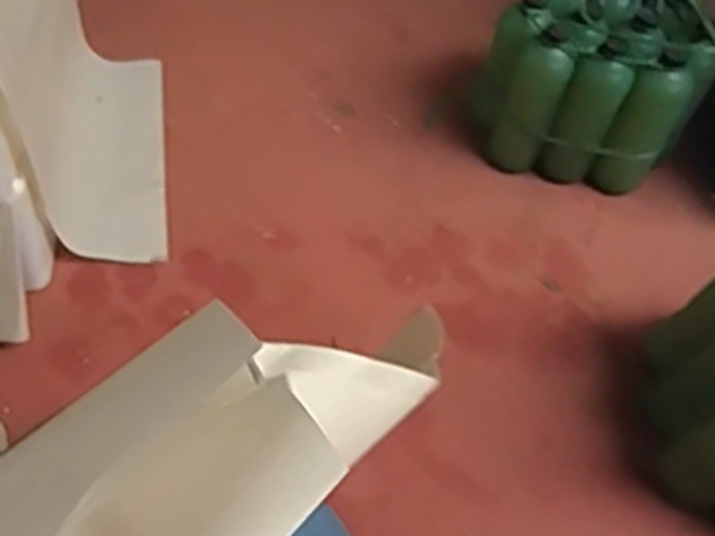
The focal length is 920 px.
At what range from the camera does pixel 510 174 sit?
1.274 meters

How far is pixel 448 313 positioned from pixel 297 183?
0.291 m

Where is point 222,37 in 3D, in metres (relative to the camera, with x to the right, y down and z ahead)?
(-0.224, -0.378, 1.487)

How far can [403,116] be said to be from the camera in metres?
1.341

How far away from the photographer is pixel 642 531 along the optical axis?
989 millimetres

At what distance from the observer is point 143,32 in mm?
1470

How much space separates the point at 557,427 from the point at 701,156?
1.582 feet

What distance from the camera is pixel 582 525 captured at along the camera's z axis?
988mm

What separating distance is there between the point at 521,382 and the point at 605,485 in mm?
143

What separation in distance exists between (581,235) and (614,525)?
38.9 centimetres

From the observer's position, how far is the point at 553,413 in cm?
105.4

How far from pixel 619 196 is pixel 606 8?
0.827 ft

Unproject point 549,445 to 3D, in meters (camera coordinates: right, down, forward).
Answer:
(0.209, 0.195, 1.034)

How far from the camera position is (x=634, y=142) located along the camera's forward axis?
1.190m

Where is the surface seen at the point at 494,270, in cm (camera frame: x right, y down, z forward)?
(17.3, 0.3, 118.6)

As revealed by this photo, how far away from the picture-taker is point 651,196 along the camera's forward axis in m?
1.281

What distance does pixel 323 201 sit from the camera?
49.53 inches

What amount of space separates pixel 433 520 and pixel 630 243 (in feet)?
1.534
